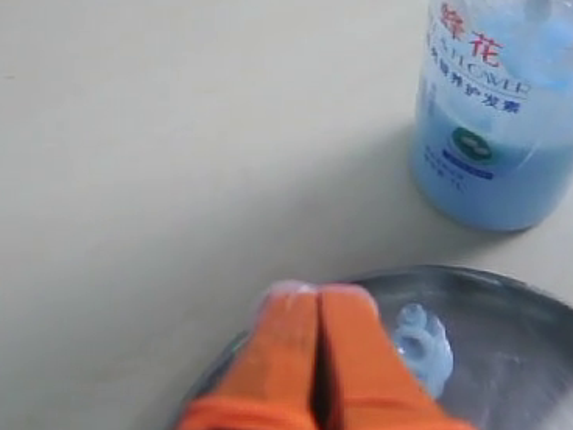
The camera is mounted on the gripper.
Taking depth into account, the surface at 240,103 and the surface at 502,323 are 7.5 in apart.
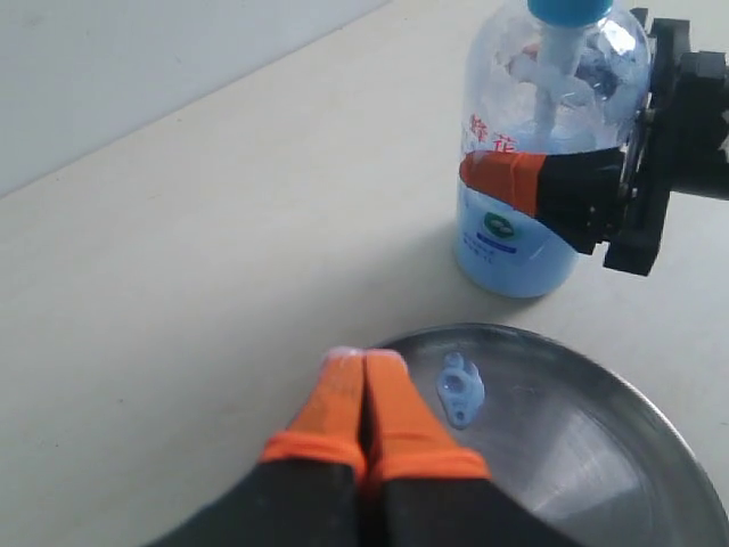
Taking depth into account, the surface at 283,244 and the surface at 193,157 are 5.0 in apart.
